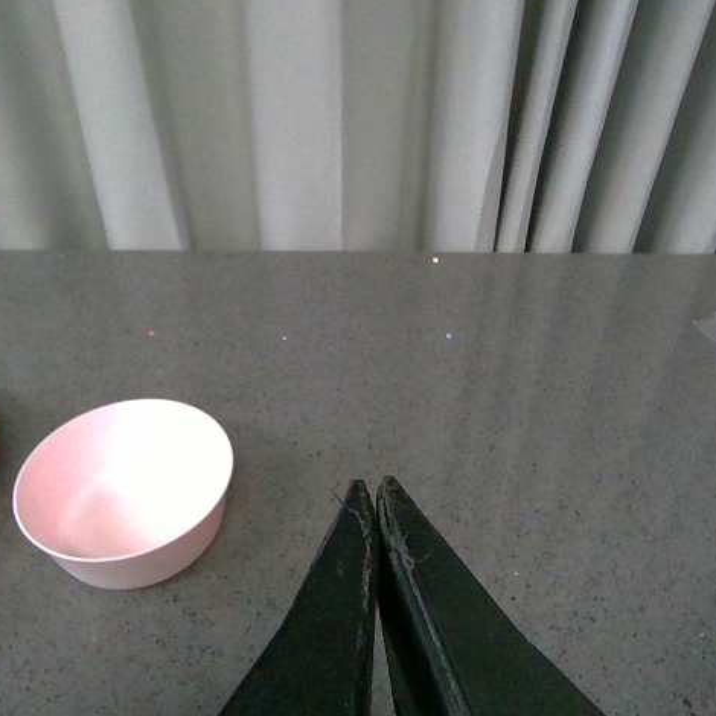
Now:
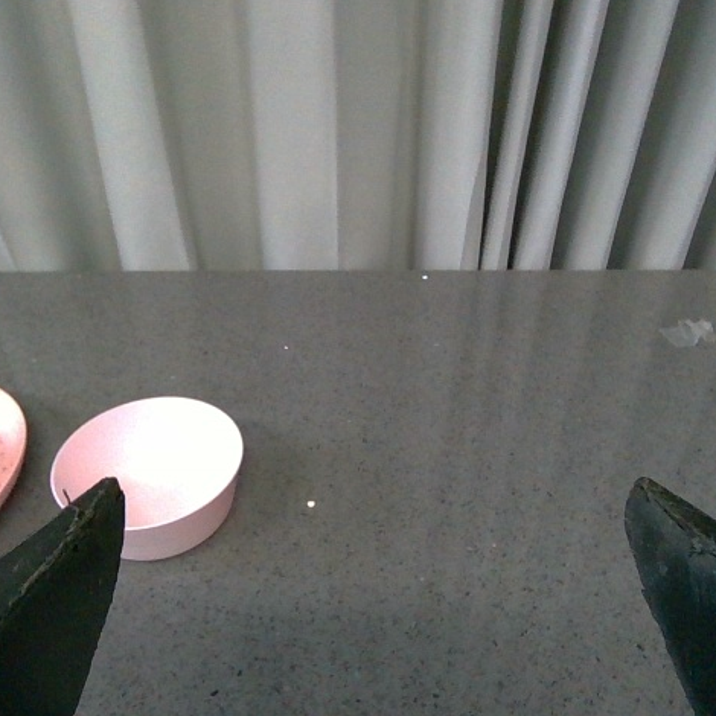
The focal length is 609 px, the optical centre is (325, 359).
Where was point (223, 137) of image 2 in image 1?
[217, 105]
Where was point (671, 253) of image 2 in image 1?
[704, 235]
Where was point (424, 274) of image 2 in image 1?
[434, 257]
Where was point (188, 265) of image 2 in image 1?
[179, 244]
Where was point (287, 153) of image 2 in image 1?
[287, 122]
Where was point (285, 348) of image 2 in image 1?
[283, 338]
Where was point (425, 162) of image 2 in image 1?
[439, 134]
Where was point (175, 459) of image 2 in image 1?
[159, 467]
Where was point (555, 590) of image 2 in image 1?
[586, 630]
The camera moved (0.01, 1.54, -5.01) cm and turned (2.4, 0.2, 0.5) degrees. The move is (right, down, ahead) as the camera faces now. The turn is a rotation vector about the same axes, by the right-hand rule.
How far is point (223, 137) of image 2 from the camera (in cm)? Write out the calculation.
Same point in image 1: (217, 105)
Lens distortion: small
Without the rotation = (217, 105) rotated by (-2.4, -0.2, -0.5) degrees = (215, 135)
Shift in x = 215 - 223 = -8 px, too small to triangulate
Depth ≈ 65.9 cm
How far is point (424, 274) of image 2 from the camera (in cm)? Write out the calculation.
Same point in image 1: (434, 257)
Lens distortion: small
Without the rotation = (434, 257) rotated by (-2.4, -0.2, -0.5) degrees = (430, 282)
Shift in y = 282 - 274 = 8 px, too small to triangulate
Depth ≈ 72.9 cm
